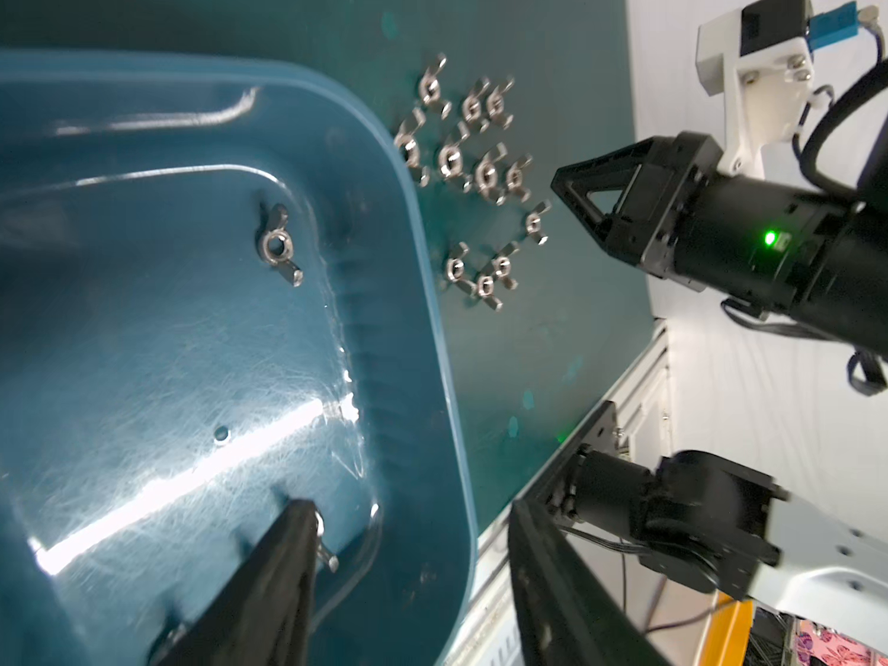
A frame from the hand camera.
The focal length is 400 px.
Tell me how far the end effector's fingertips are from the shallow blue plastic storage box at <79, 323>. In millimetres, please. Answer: 134
